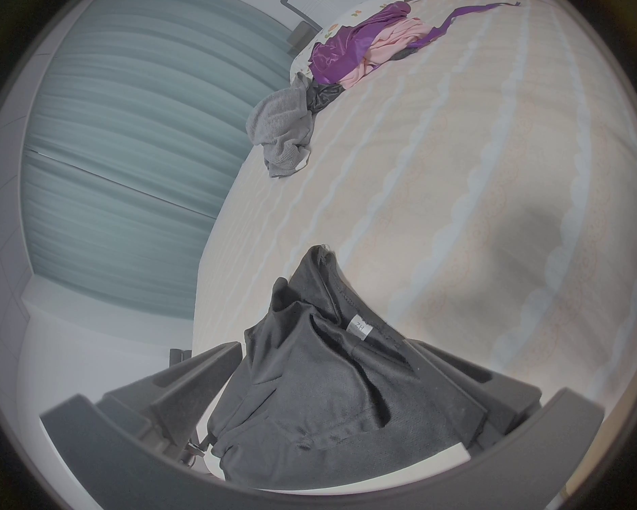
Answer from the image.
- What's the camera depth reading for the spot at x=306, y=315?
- 6.8 inches
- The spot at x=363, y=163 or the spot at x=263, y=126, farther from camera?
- the spot at x=263, y=126
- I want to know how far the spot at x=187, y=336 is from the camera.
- 79.5 inches
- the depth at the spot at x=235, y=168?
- 49.9 inches
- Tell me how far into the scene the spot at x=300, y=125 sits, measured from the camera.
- 13.2 inches
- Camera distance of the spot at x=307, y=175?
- 11.4 inches
